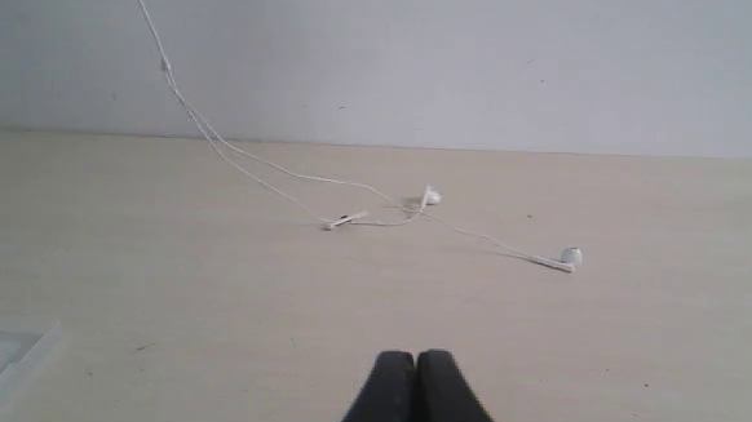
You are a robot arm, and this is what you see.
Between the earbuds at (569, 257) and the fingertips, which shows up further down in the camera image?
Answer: the fingertips
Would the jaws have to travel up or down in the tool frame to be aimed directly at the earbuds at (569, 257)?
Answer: down
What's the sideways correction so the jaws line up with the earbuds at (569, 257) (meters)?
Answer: right by 0.132
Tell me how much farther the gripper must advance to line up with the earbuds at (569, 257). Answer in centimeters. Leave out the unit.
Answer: 37.0
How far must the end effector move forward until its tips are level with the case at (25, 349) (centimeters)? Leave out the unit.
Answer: 25.9
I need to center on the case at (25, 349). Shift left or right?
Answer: left
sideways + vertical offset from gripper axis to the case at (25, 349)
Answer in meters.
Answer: left by 0.245 and down by 0.150
